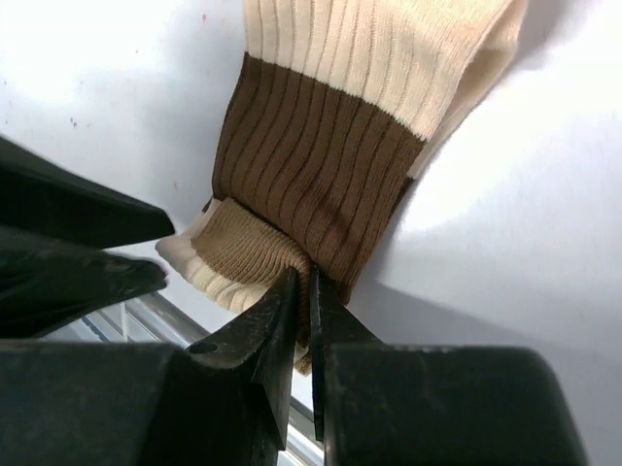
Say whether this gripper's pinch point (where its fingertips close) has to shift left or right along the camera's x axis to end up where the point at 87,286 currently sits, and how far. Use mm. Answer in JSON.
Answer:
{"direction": "left", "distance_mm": 76}

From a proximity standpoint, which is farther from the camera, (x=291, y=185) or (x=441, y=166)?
(x=291, y=185)

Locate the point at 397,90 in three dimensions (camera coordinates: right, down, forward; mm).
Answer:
(23, -41, 112)

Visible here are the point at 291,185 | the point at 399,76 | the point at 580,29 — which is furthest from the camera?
the point at 291,185

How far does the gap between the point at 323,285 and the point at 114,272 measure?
0.07m

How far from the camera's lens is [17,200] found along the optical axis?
0.14 m

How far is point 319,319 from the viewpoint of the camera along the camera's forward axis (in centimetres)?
9.2

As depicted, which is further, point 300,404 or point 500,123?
point 300,404

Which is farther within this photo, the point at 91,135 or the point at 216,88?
the point at 91,135

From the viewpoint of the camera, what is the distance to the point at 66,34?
0.753 feet

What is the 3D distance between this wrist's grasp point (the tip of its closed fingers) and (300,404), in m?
0.07

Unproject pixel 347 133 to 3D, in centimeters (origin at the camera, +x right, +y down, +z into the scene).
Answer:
(0.9, -3.2, 12.6)

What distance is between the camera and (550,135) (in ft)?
0.32

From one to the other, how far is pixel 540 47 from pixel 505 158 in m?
0.03

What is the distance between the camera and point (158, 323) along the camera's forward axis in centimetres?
24.5

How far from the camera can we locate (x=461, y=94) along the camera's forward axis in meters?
0.10

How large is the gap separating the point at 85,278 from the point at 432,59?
13.1cm

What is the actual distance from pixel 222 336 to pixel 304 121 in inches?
3.24

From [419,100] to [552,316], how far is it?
0.07 metres

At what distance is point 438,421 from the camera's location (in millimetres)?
30

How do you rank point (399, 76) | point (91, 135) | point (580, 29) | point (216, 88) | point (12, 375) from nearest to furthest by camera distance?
point (12, 375), point (580, 29), point (399, 76), point (216, 88), point (91, 135)

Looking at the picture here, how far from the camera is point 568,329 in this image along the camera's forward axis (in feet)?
0.34

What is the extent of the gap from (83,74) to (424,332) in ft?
0.80

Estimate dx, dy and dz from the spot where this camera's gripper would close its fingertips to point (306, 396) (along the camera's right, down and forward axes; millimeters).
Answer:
(0, 59, 29)

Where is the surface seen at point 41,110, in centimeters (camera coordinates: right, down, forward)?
(-20.5, -8.9, 27.8)

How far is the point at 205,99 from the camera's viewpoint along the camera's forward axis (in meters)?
0.17

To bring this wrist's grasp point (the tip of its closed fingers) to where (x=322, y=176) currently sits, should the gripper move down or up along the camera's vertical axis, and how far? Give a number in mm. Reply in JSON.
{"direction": "up", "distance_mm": 38}
